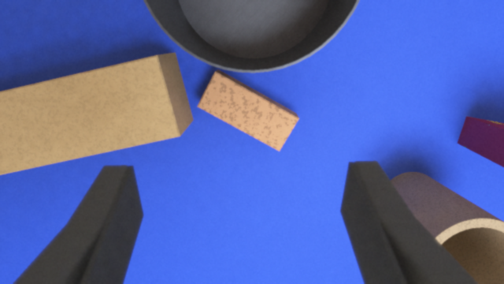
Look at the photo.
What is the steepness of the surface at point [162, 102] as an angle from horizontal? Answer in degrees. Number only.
0
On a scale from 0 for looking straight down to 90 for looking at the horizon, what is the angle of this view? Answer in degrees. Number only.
15
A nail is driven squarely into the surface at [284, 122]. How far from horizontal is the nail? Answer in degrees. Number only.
90
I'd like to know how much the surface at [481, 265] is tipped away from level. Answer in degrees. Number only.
86
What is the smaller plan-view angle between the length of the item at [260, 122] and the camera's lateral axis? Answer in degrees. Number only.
29
